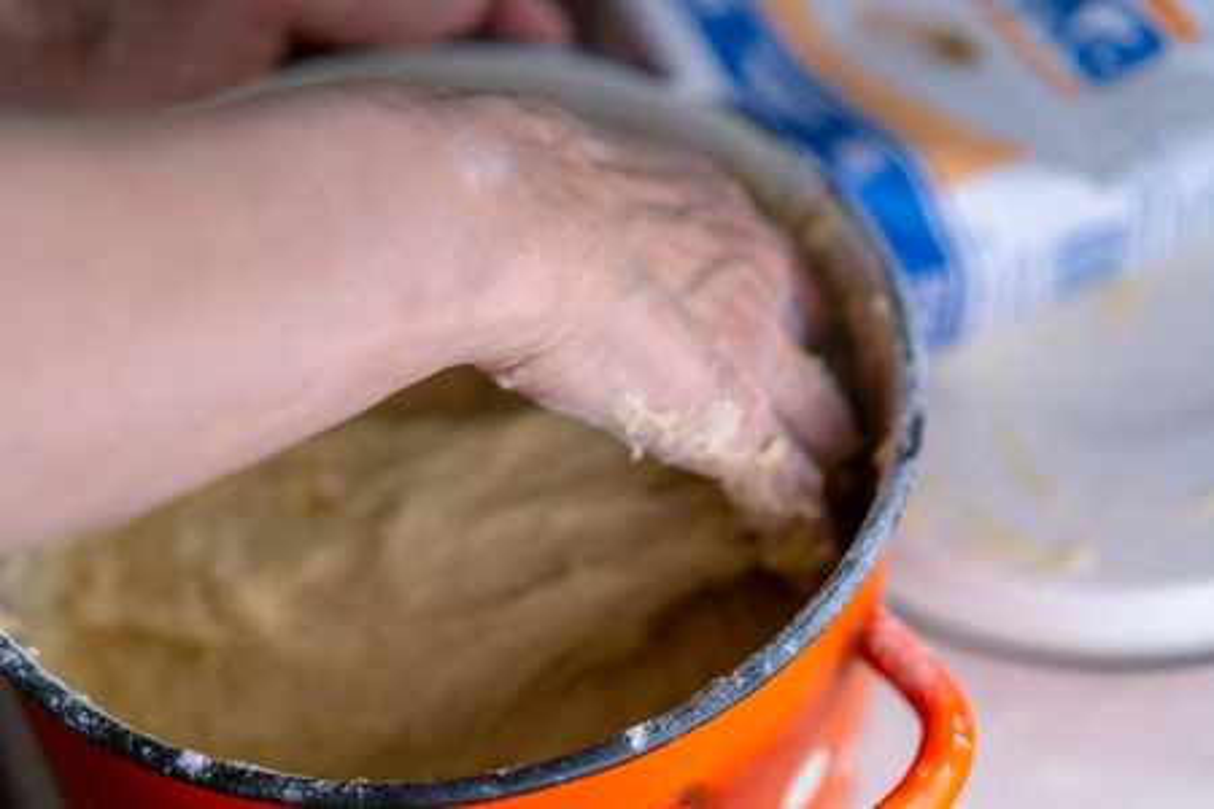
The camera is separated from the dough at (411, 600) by 51 centimetres.
